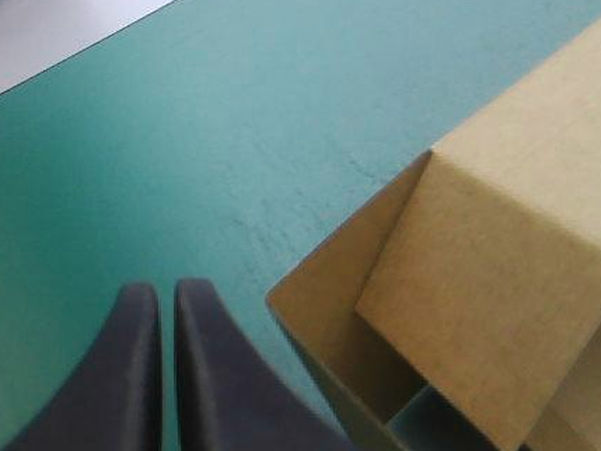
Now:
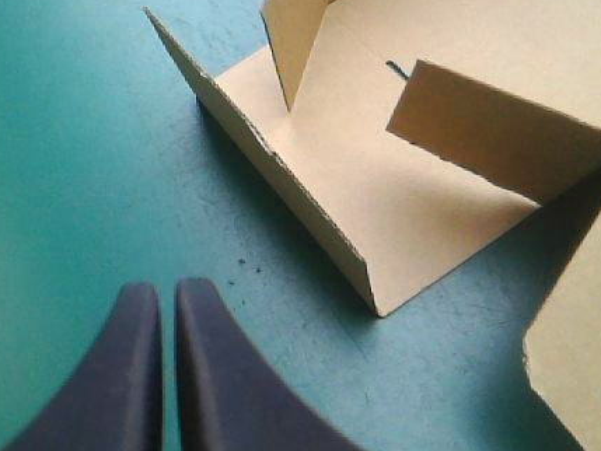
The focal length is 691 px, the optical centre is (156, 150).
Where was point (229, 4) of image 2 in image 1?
[281, 206]
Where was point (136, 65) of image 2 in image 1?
[200, 267]
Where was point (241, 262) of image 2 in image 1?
out of view
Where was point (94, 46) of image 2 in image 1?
[160, 248]
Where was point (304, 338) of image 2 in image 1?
out of view
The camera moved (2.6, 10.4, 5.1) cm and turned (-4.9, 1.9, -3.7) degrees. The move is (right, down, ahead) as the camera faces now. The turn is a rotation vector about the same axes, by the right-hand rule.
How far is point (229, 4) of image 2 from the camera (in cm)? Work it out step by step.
Same point in image 1: (281, 206)
Lens distortion: small
Corrected for the turn = (281, 206) rotated by (4.9, -1.9, 3.7) degrees = (255, 154)
Parallax in y = 154 - 4 = 150 px
Pixels from centre = 154 - 150 = 4 px
Depth = (focal length × move down - pixels from centre × move ahead) / parallax = (691 × 10.4 - 4 × 5.1) / 150 = (7186.4 - 20.4) / 150 = 7166 / 150 = 47.8 cm
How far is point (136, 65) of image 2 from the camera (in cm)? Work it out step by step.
Same point in image 1: (200, 267)
Lens distortion: small
Corrected for the turn = (200, 267) rotated by (4.9, -1.9, 3.7) degrees = (171, 209)
Parallax in y = 209 - 65 = 144 px
Pixels from centre = 209 - 150 = 59 px
Depth = (focal length × move down - pixels from centre × move ahead) / parallax = (691 × 10.4 - 59 × 5.1) / 144 = (7186.4 - 300.9) / 144 = 6885.5 / 144 = 47.8 cm
